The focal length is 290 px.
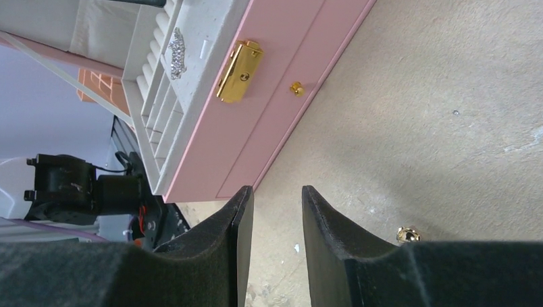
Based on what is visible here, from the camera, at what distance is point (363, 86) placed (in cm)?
18.3

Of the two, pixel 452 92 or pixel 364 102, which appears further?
pixel 364 102

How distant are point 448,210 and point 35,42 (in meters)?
0.375

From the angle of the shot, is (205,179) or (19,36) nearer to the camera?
(205,179)

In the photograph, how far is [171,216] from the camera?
39.7cm

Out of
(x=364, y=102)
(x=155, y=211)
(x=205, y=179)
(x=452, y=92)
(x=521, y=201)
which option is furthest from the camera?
(x=155, y=211)

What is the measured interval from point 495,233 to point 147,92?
0.270m

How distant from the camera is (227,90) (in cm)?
16.9

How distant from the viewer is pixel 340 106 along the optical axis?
195 mm

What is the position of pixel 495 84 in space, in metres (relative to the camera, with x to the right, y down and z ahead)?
(0.101, -0.031, 0.129)

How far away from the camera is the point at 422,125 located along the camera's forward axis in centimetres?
15.3

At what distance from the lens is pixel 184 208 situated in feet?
1.233

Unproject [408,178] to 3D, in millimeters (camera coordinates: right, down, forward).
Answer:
(75, 14, 156)

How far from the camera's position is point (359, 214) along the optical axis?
178 mm

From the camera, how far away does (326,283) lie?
2.68 inches

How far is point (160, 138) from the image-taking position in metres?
0.249

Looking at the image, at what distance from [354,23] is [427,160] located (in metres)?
0.096

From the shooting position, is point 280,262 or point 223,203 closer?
point 280,262

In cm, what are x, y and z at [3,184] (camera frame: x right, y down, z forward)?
(-31.1, 3.6, 34.5)

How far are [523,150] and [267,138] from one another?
0.150 metres

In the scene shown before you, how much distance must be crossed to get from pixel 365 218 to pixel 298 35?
0.378 ft

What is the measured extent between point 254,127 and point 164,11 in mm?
160

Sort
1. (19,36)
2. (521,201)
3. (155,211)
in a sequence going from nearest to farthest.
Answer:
(521,201) → (19,36) → (155,211)
